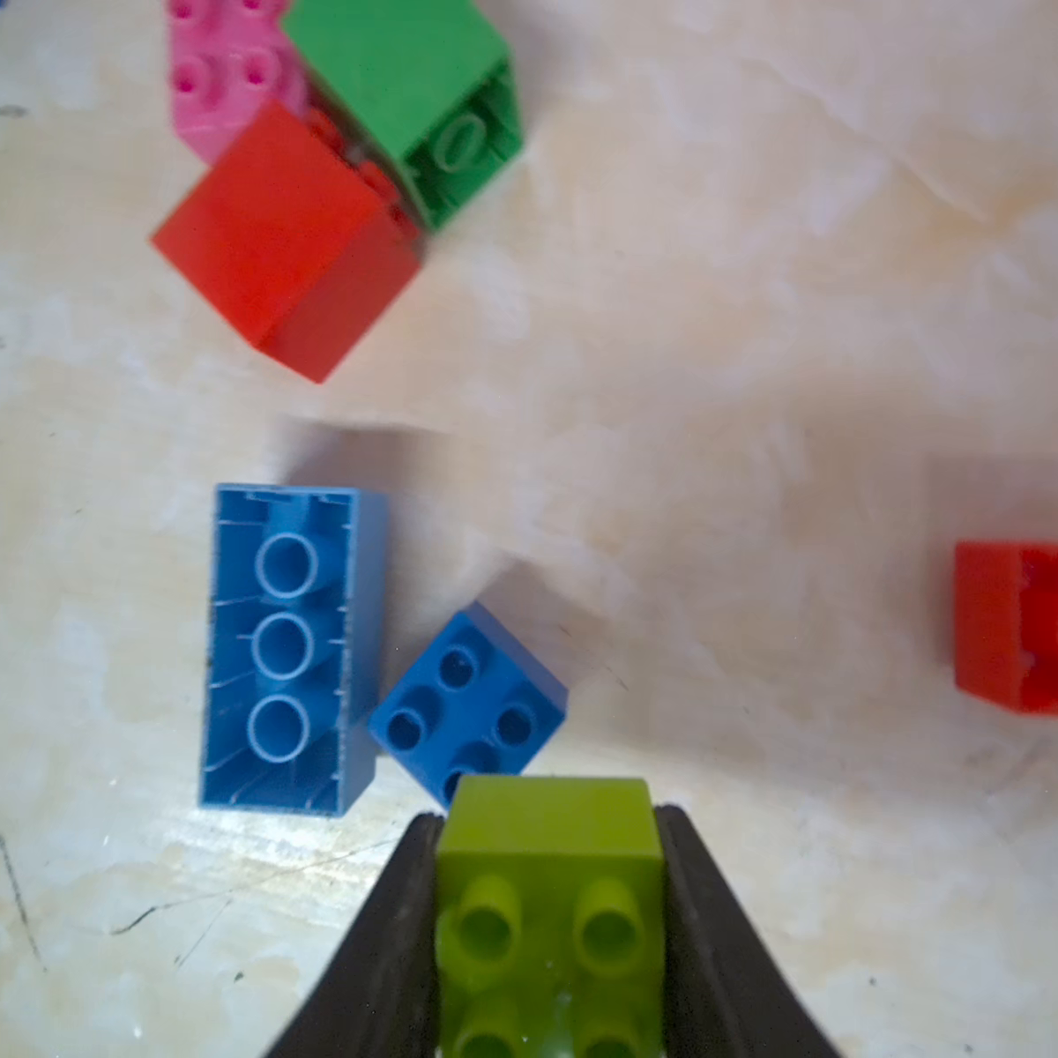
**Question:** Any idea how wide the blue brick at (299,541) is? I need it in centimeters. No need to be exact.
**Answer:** 4 cm

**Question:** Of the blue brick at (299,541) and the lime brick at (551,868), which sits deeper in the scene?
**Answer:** The blue brick

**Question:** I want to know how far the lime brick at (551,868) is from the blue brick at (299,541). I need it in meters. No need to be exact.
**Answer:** 0.09 m

